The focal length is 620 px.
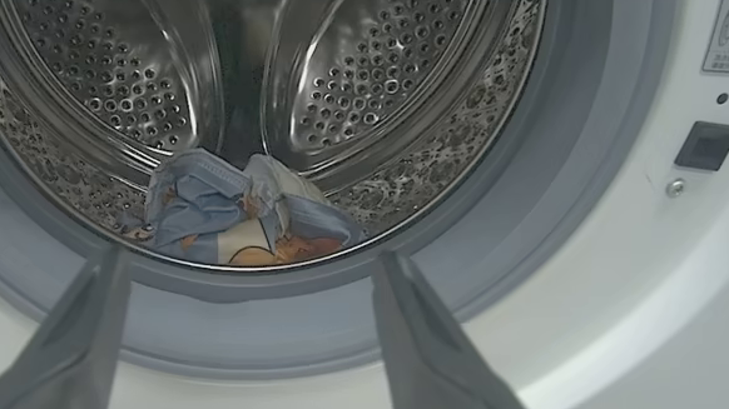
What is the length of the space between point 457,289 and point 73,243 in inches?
8.76

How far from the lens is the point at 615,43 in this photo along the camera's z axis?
269mm

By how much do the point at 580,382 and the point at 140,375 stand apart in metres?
0.249

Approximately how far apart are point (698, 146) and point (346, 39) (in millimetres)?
398

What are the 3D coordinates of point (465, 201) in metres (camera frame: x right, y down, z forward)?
(0.054, -0.001, 0.356)

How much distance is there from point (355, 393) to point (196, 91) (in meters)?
0.379

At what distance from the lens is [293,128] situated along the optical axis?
67.4cm

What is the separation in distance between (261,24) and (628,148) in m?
0.396

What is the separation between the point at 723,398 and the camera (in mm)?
388

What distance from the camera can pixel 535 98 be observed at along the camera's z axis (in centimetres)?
31.4

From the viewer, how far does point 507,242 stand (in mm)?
322

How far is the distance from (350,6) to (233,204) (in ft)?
0.854

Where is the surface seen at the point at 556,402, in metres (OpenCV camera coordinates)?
(0.107, 0.113, 0.371)

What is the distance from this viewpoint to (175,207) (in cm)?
45.0

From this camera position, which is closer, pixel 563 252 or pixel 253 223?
pixel 563 252

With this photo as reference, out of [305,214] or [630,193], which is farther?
[305,214]

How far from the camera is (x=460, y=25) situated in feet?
2.024

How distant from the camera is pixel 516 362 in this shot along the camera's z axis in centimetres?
37.5

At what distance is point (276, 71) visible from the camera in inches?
24.83

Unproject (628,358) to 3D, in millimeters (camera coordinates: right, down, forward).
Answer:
(140, 84, 357)
